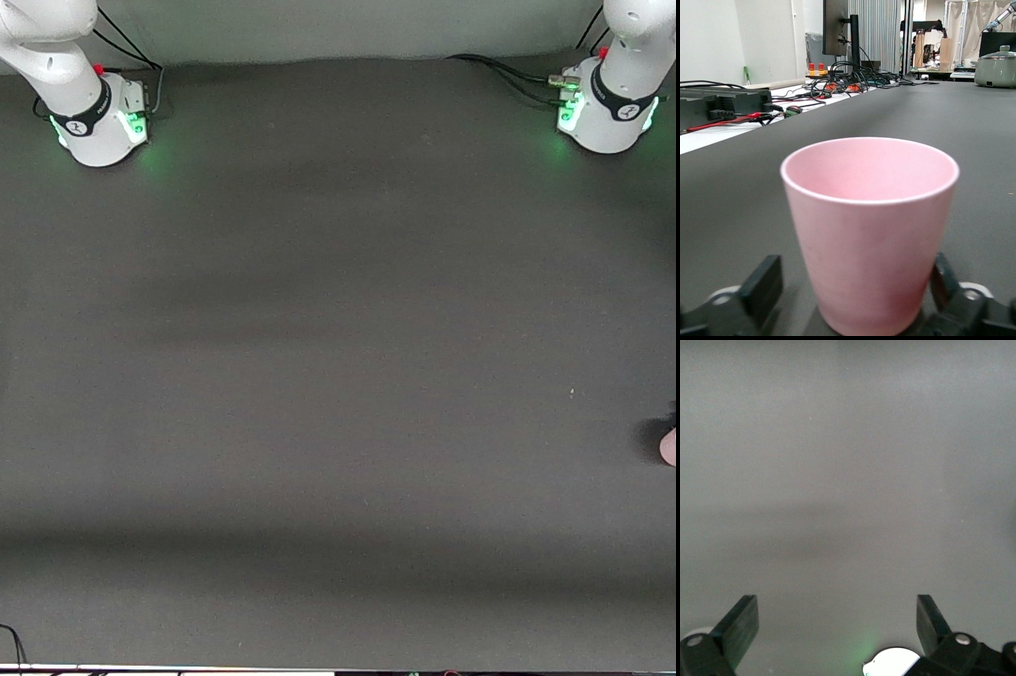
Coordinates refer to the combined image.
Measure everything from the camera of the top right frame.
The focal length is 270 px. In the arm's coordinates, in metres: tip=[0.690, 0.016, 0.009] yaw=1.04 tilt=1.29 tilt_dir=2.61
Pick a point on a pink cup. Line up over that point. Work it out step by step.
Pink cup: at (869, 224)
Where the gripper would land: (857, 273)
Error right in the picture ~ 0.009 m
Error up in the picture ~ -0.054 m, after correcting for the viewing angle (in raw pixels, the point is above the landing spot)
Picture right, in the arm's axes = (cos(yaw), sin(yaw)) = (cos(1.04), sin(1.04)) = (0.506, 0.862)
Picture up, in the arm's axes = (-sin(yaw), cos(yaw)) = (-0.862, 0.506)
Move = error right * picture right + error up * picture up = 0.009 * (0.506, 0.862) + (-0.054) * (-0.862, 0.506) = (0.051, -0.020) m
Target = tip + move = (0.690, 0.016) + (0.051, -0.020) = (0.741, -0.004) m
Length of the move = sqrt(0.051**2 + (-0.020)**2) = 0.055 m
Lined up before moving (within 0.02 m)? 0.055 >= 0.02, so no
